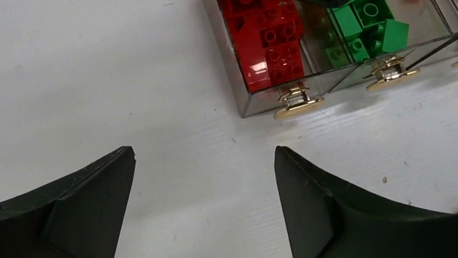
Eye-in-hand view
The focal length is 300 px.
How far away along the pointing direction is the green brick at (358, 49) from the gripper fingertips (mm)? about 123 millimeters
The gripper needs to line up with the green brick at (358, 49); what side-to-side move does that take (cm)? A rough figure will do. 13 centimeters right
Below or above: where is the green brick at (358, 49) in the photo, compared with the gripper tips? above
